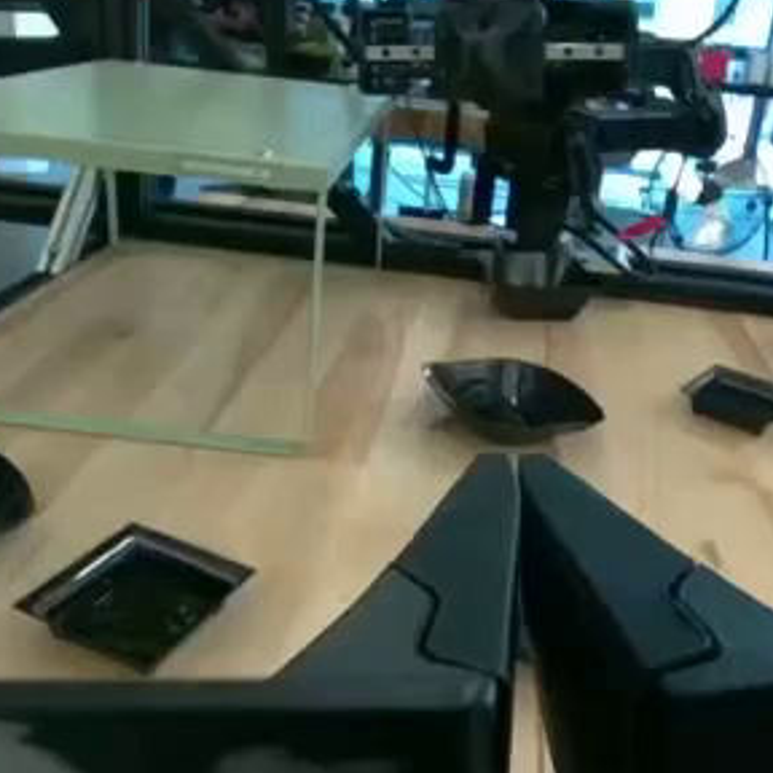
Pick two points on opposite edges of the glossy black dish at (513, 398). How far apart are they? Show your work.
Actual size ≈ 8.7 cm
Opposite edges: (444, 402), (594, 402)
Apparent size = 594 - 444 = 150 px
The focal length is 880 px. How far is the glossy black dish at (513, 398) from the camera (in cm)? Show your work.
Distance from the camera = focal length * actual size / apparent size = 880 * 8.7 / 150 = 51.0 cm
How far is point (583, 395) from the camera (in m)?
0.503
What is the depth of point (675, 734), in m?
0.055
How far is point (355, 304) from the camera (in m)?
0.672
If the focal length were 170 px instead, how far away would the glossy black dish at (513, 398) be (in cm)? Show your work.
Distance from the camera = focal length * actual size / apparent size = 170 * 8.7 / 150 = 9.9 cm
